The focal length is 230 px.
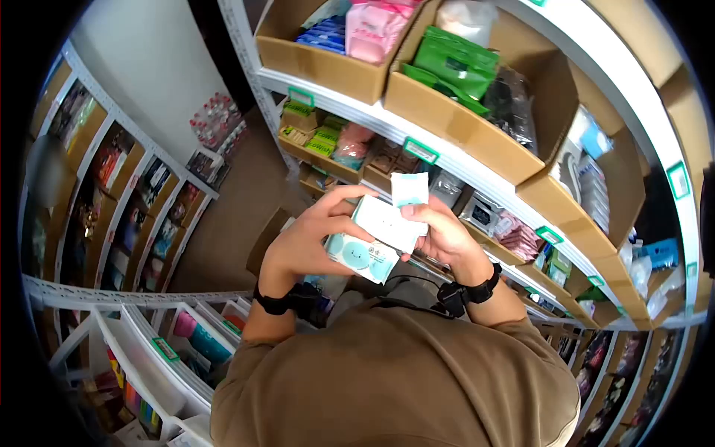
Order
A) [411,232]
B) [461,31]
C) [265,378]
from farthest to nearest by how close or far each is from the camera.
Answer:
1. [461,31]
2. [411,232]
3. [265,378]

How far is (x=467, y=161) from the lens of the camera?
0.405 meters

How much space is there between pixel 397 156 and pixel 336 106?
0.334m

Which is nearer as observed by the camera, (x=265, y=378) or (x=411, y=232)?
(x=265, y=378)

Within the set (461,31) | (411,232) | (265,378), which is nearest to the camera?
(265,378)

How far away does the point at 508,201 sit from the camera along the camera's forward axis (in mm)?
417

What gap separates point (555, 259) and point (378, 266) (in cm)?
89.9

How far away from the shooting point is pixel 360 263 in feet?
0.944

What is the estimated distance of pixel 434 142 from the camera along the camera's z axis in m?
0.408

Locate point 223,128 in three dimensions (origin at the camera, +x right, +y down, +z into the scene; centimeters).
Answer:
(-110.9, -69.7, 137.6)

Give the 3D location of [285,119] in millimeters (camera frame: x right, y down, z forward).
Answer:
(-267, -322, 646)

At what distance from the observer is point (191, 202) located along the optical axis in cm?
130.4

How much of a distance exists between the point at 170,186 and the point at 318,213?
4.510 feet

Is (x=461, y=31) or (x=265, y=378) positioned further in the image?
(x=461, y=31)

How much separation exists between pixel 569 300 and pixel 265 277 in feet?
3.756

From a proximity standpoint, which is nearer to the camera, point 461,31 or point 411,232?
point 411,232

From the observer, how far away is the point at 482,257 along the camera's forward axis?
31.1cm

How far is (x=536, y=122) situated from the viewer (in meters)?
0.366

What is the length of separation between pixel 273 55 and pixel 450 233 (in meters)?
0.514

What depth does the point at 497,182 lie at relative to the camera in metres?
0.405

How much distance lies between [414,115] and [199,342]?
856 mm

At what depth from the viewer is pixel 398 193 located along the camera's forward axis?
29.6 cm

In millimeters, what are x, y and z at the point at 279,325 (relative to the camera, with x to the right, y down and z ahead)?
(-144, 167, 320)
